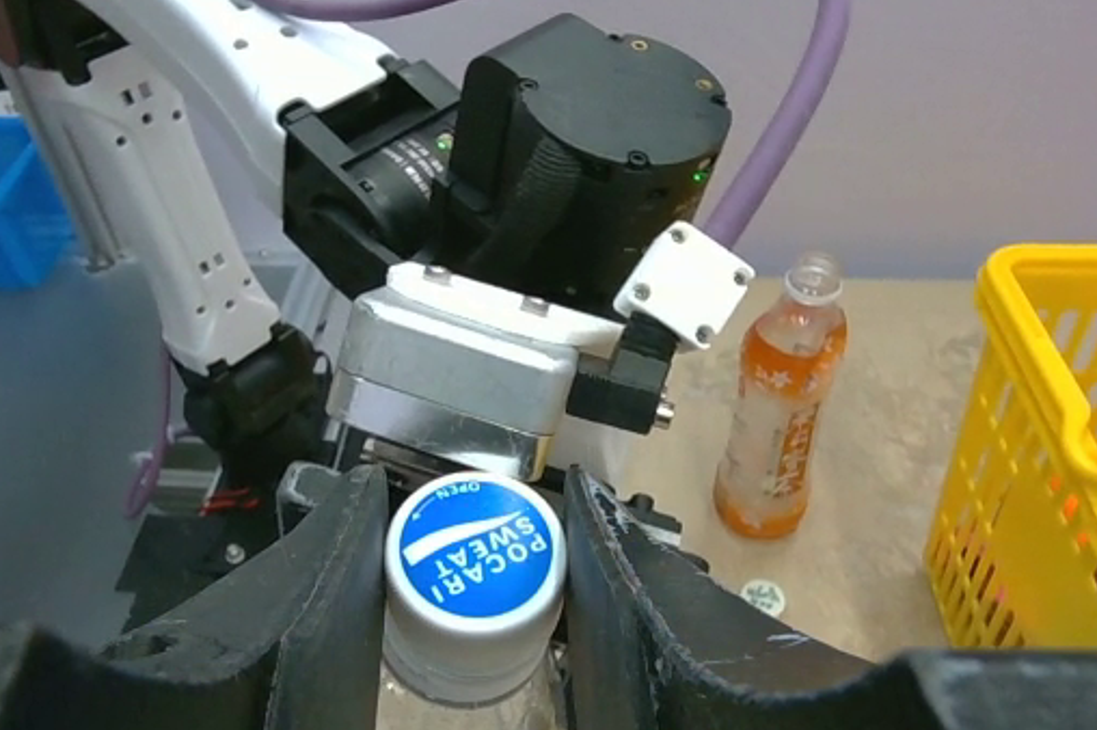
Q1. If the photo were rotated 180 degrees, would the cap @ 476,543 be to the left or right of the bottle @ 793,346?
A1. right

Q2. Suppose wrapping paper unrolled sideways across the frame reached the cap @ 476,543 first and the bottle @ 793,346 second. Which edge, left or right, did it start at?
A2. left

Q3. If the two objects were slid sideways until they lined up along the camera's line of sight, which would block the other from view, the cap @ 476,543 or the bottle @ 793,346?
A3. the cap

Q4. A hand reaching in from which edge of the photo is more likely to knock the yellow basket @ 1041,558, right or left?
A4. right

